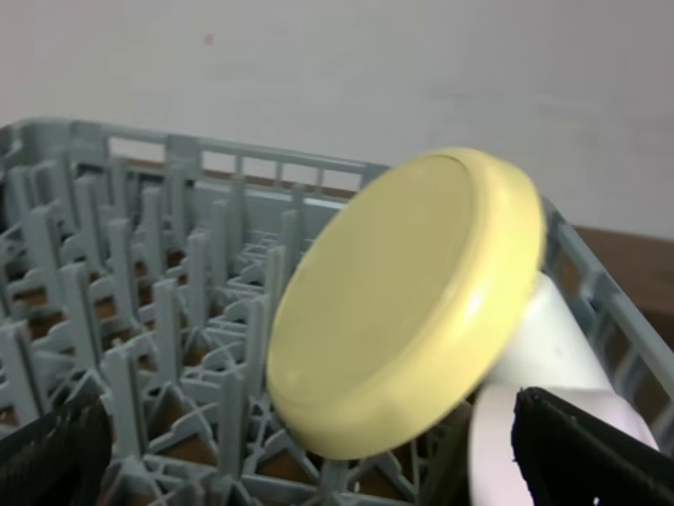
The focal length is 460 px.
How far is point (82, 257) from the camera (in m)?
0.403
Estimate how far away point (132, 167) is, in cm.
45.6
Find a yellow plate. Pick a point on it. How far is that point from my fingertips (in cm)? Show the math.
Where the fingertips would meet: pixel (301, 415), depth ≈ 9.5 cm
Yellow plate: pixel (407, 294), depth ≈ 19.6 cm
Ahead = object depth - fingertip depth = 19.6 - 9.5 = 10.1 cm
Right of the fingertips ≈ 4.4 cm
Down from the fingertips ≈ -1.6 cm
Straight-line distance = √(ahead² + right² + down²) = √(10.1² + 4.4² + (-1.6)²) = 11.1 cm
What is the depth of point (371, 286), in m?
0.225
